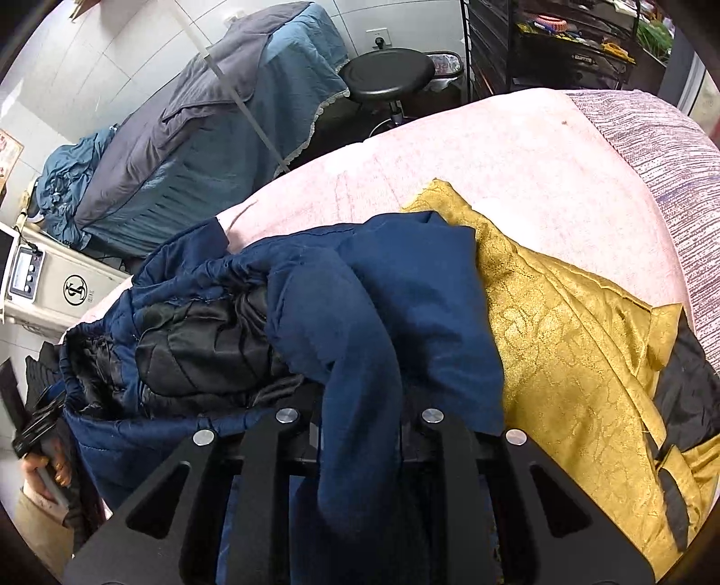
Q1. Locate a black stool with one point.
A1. (x=386, y=71)

